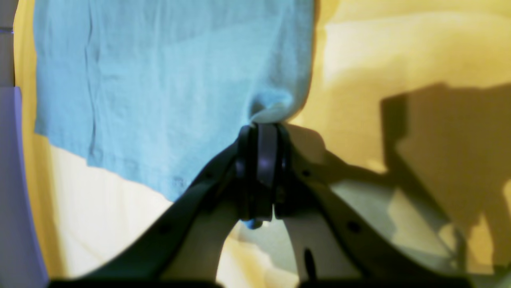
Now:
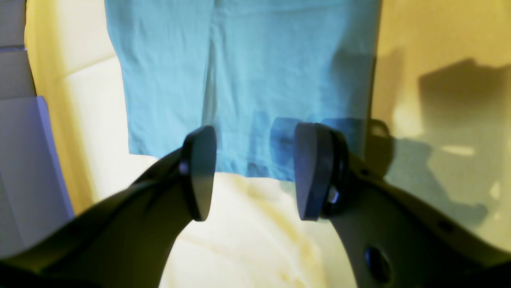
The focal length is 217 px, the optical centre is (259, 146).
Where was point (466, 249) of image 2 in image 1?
on the gripper
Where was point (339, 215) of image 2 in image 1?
on the gripper
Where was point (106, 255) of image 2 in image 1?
on the gripper
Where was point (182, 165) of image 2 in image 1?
on the gripper
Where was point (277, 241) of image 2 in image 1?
out of view
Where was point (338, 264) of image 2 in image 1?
out of view
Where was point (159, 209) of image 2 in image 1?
on the gripper
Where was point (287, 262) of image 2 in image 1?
out of view
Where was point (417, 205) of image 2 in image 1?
on the gripper
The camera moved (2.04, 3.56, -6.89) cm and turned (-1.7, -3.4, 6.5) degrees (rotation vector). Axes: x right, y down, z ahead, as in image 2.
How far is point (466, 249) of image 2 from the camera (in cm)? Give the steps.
Match in image 1: it moves with the camera, so can't triangulate
Estimated depth: about 4.7 cm
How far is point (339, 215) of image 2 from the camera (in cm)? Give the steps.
Match in image 1: it moves with the camera, so can't triangulate
Estimated depth: about 9.1 cm
